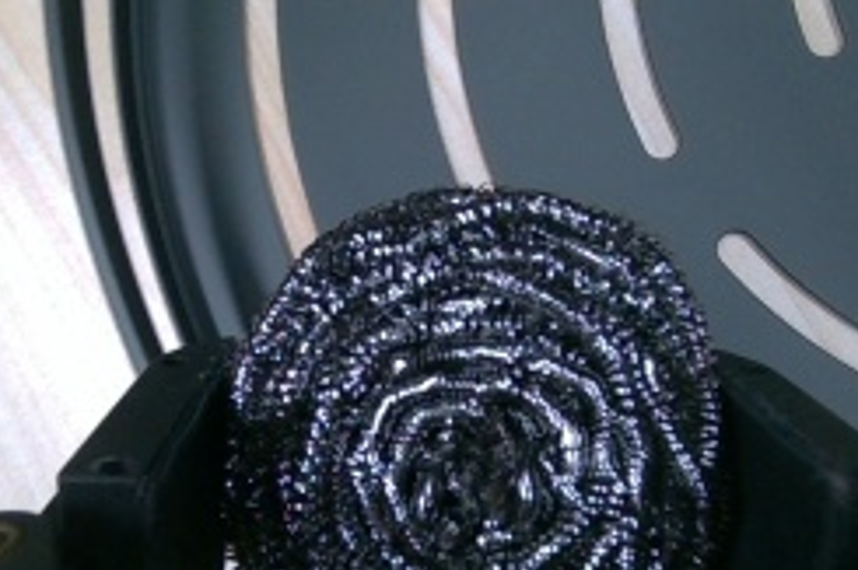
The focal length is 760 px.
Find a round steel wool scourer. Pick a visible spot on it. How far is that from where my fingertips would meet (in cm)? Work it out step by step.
Where the fingertips would meet: at (437, 379), depth ≈ 11.2 cm
Round steel wool scourer: at (474, 512), depth ≈ 6.6 cm
Ahead = object depth - fingertip depth = 6.6 - 11.2 = -4.6 cm
Right of the fingertips ≈ 0.0 cm
Down from the fingertips ≈ 0.9 cm
Straight-line distance = √(ahead² + right² + down²) = √((-4.6)² + 0.0² + 0.9²) = 4.7 cm
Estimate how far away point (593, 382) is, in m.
0.067
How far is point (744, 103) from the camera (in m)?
0.162
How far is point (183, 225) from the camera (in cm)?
17.1
